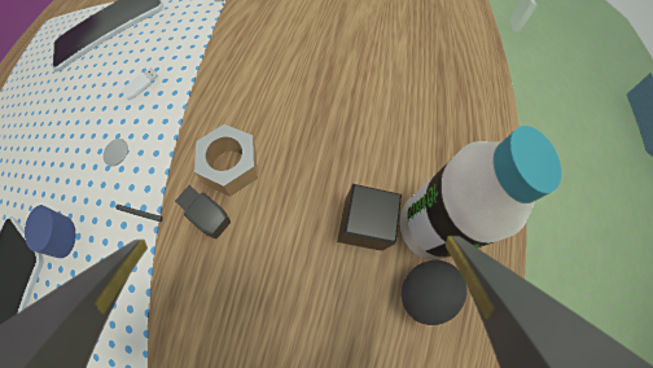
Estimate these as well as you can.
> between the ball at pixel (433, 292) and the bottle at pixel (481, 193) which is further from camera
Of the ball at pixel (433, 292) and the bottle at pixel (481, 193), the one farther from the camera is the ball.
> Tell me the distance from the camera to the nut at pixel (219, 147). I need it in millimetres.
Looking through the camera, the nut at pixel (219, 147) is about 190 mm away.
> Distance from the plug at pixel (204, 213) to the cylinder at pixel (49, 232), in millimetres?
The straight-line distance between the cylinder at pixel (49, 232) and the plug at pixel (204, 213) is 118 mm.
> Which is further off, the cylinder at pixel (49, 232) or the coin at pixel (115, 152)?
From the camera's viewpoint, the farther of the cylinder at pixel (49, 232) and the coin at pixel (115, 152) is the coin.
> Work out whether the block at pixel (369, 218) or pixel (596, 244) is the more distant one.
Between the block at pixel (369, 218) and pixel (596, 244), the more distant from the lens is pixel (596, 244).
